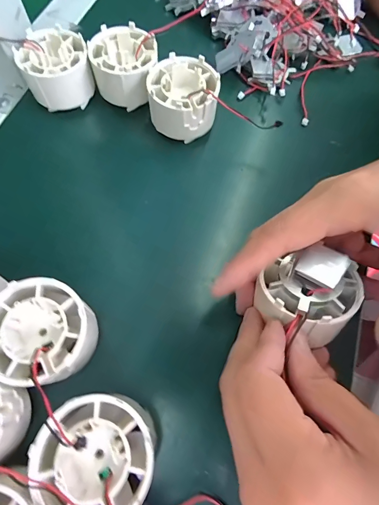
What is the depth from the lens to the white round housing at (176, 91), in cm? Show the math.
Edge pixels: (185, 56), (185, 144)
Actual size across the line of sight ≈ 6.7 cm
Size in pixels = 144 - 56 = 88 px
Focal length ≈ 310 px
Depth = focal length * actual size / size in pixels = 310 * 6.7 / 88 = 23.6 cm
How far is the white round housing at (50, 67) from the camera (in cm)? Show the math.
Edge pixels: (53, 28), (53, 112)
Actual size across the line of sight ≈ 6.7 cm
Size in pixels = 112 - 28 = 84 px
Depth = focal length * actual size / size in pixels = 310 * 6.7 / 84 = 24.7 cm
